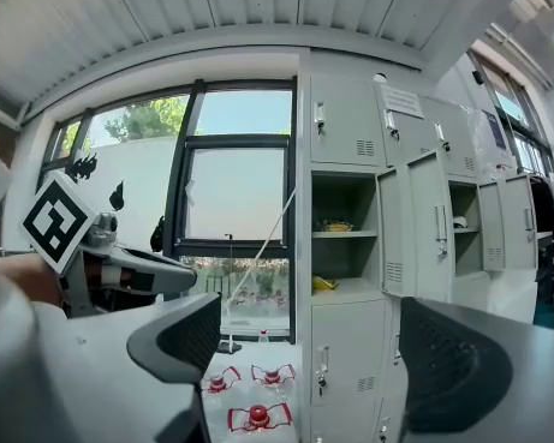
Figure out the depth difference between the spot at pixel (292,119) and the closer spot at pixel (395,193)
[feet]
2.8
Tell me how far into the scene the spot at pixel (269,257) sits, measured from the camera. [feet]
4.1
Tell me the distance from the camera to the spot at pixel (382,237). [feet]
1.8
